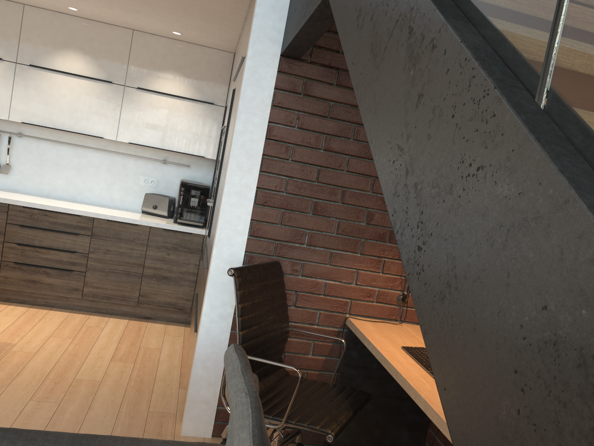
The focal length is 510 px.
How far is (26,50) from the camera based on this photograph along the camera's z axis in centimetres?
421

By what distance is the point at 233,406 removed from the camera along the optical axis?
1.00 metres

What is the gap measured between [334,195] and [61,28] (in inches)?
119

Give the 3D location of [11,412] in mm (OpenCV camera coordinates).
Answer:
(-1443, 957, 2599)

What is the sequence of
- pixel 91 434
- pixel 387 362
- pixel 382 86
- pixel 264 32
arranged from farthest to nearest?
pixel 264 32 > pixel 387 362 > pixel 91 434 > pixel 382 86

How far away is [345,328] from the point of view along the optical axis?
2.79 metres

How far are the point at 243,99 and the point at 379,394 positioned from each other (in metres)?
1.74

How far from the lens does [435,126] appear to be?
2.24 ft

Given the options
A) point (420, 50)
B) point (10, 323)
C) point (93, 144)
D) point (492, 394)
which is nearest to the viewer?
point (492, 394)

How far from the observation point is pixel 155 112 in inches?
175

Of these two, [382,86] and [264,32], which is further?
[264,32]

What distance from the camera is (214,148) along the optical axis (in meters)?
4.58

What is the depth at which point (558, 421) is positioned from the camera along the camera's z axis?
387mm

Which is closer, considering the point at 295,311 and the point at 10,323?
the point at 295,311

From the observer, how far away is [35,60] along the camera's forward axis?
13.9 feet

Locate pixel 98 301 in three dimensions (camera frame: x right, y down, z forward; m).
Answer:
(-1.67, 0.66, 4.33)

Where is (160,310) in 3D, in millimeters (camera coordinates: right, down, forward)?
(-1172, 757, 4433)

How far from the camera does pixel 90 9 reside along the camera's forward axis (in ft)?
12.9

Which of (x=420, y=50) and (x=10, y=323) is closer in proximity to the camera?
(x=420, y=50)

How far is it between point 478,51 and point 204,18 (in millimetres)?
3322

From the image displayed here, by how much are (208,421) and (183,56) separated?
307 centimetres

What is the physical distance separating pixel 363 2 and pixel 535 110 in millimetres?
734

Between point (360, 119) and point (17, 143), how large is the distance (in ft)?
11.2
